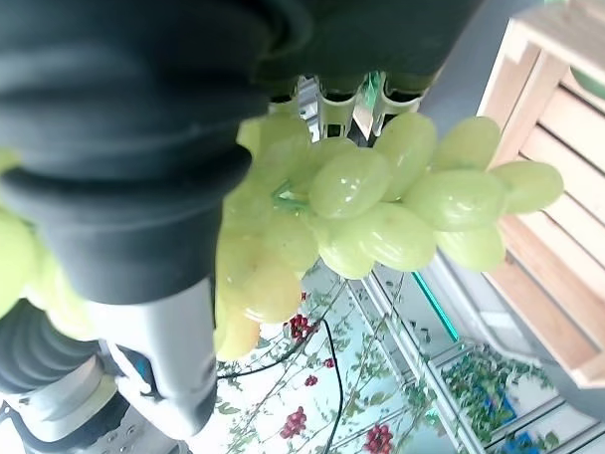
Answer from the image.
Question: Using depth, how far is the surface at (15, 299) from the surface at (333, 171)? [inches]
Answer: 3.9 in.

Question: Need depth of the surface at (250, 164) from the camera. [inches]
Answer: 2.5 in.

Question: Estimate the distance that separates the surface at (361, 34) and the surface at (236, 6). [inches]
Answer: 1.4 in.

